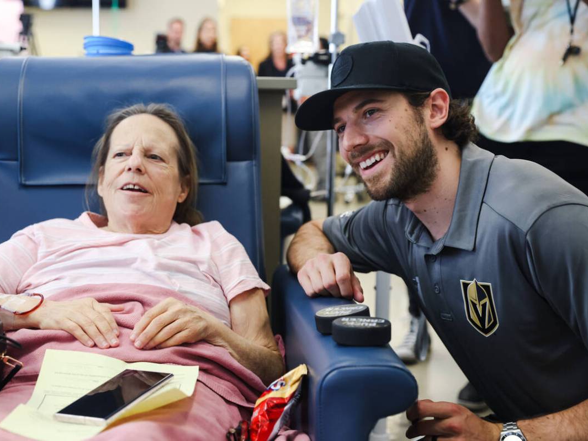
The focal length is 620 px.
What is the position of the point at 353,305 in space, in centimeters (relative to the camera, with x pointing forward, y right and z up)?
(121, 12, -17)

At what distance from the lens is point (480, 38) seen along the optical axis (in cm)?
230

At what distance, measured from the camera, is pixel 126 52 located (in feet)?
7.53

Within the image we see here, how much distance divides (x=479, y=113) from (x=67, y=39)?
653 centimetres

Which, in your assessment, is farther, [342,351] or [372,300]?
[372,300]

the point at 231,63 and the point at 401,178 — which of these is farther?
the point at 231,63

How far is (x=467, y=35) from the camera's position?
2.36 metres

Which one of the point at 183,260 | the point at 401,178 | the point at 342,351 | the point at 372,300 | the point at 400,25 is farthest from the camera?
the point at 372,300

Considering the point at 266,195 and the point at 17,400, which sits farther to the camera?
the point at 266,195

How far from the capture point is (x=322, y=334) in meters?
1.14

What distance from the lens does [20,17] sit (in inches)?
123

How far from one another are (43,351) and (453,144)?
0.96 meters

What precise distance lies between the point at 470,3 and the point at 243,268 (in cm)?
150

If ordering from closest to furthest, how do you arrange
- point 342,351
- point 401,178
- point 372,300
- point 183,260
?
1. point 342,351
2. point 401,178
3. point 183,260
4. point 372,300

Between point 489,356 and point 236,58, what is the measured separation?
113cm

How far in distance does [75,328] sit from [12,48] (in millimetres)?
1811

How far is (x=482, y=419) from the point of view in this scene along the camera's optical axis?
1.20m

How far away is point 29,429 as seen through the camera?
965 mm

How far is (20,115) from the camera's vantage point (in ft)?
5.64

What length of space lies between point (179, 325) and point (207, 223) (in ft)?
1.55

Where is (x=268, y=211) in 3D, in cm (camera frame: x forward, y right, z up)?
(209, -9, 3)

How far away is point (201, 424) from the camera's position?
3.52 ft

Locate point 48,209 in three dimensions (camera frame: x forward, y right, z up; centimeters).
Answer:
(171, -68, 3)
